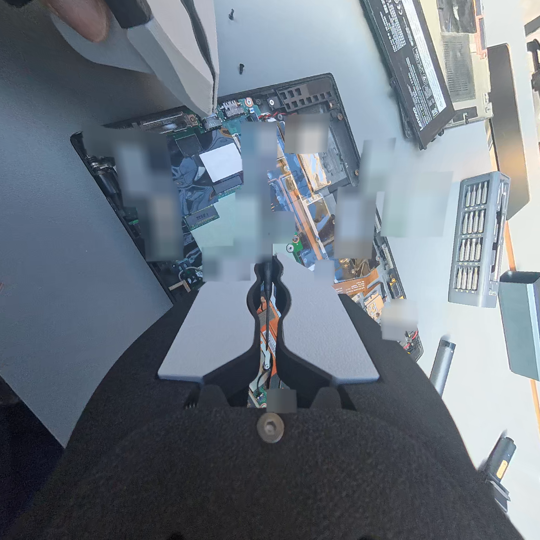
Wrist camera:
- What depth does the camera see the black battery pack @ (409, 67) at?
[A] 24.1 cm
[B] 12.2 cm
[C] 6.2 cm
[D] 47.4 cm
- [A] 24.1 cm
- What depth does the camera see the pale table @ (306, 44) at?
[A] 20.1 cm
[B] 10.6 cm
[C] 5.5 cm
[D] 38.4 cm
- [A] 20.1 cm
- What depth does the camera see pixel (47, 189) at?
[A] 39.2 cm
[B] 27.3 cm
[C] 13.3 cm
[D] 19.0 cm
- [C] 13.3 cm
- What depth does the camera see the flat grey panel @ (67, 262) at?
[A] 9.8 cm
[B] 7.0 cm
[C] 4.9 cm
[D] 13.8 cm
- [D] 13.8 cm
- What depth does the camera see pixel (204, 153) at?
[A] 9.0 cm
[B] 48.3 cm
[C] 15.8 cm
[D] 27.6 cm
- [C] 15.8 cm
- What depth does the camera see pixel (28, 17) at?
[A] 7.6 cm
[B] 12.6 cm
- [B] 12.6 cm
